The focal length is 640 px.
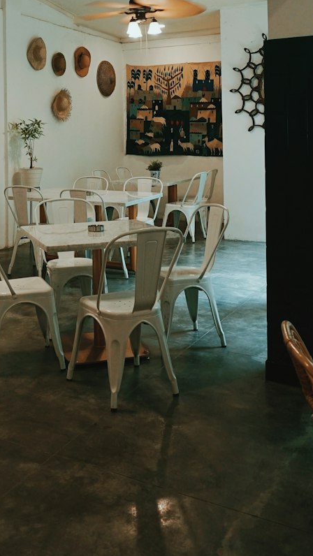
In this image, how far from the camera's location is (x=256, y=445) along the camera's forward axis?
311 centimetres

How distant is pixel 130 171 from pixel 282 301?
20.0ft

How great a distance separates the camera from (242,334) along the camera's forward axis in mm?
4652

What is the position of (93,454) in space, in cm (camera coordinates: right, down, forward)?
(-28, 72, 295)

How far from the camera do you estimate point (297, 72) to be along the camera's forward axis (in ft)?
11.6

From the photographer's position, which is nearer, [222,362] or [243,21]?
[222,362]

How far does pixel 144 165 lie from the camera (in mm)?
9924

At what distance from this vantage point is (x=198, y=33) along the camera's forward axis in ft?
29.8

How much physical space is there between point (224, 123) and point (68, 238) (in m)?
4.80

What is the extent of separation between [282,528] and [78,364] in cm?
167

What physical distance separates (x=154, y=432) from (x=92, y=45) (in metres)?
7.06

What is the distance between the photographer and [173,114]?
9499 mm

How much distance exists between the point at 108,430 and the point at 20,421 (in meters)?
0.42

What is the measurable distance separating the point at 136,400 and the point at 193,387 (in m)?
0.36

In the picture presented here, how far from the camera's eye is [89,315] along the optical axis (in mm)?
3618

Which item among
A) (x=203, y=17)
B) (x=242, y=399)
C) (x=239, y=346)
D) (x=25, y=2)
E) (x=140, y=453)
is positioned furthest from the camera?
(x=203, y=17)

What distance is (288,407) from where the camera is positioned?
3513mm

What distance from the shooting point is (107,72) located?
9.37m

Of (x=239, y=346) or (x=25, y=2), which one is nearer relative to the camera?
(x=239, y=346)

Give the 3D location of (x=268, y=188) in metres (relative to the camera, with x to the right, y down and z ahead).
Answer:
(0.65, -0.53, 3.76)

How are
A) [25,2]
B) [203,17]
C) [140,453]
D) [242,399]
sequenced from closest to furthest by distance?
[140,453] → [242,399] → [25,2] → [203,17]

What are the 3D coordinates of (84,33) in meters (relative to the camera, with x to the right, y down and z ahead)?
(-1.01, -3.49, 8.62)

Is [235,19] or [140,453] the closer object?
[140,453]
